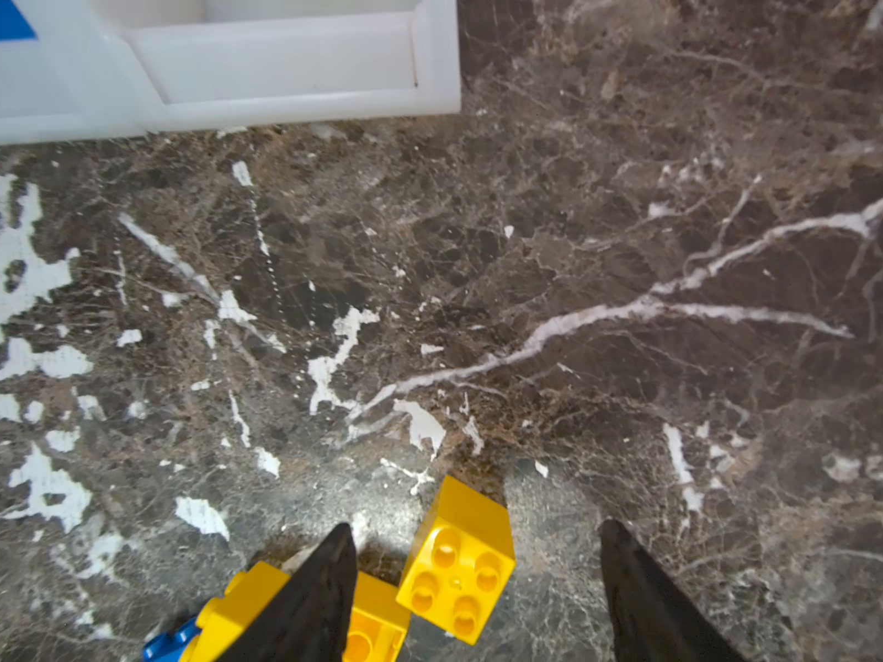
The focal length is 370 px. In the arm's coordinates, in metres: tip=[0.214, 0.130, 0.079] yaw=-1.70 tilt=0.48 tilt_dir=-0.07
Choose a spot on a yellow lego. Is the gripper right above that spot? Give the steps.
Yellow lego: pixel (462, 555)
Where the gripper would land: (477, 453)
Gap right in the picture ≈ -0.004 m
Gap up in the picture ≈ -0.023 m
Picture right, in the arm's axes = (cos(yaw), sin(yaw)) = (cos(-1.70), sin(-1.70)) = (-0.129, -0.992)
Picture up, in the arm's axes = (-sin(yaw), cos(yaw)) = (0.992, -0.129)
Move = gap right × picture right + gap up × picture up = -0.004 × (-0.129, -0.992) + (-0.023) × (0.992, -0.129) = (-0.022, 0.007) m
Goal = tip + move = (0.214, 0.130) + (-0.022, 0.007) = (0.192, 0.137) m
Length of the move = √((-0.022)² + 0.007²) = 0.023 m
Lined up (within 0.02 m)? 0.023 ≥ 0.02, so no
